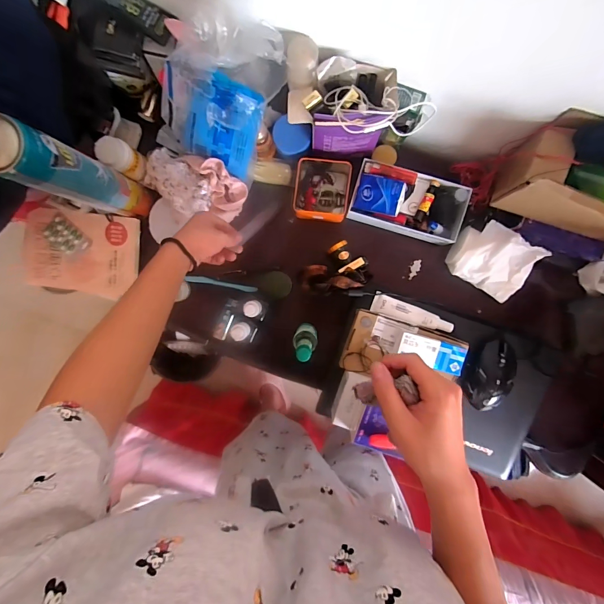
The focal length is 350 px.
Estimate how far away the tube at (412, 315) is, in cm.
62.4
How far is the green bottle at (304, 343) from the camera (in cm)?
57.4
